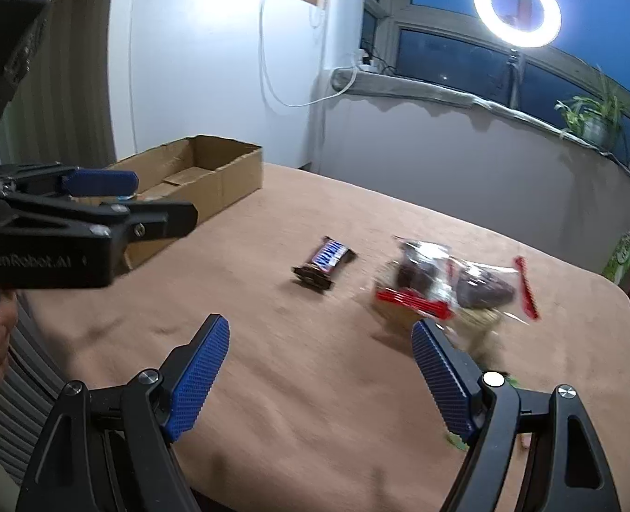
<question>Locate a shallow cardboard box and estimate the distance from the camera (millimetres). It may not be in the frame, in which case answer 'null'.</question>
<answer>(229, 175), 341 mm</answer>
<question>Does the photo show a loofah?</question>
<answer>Nope.</answer>
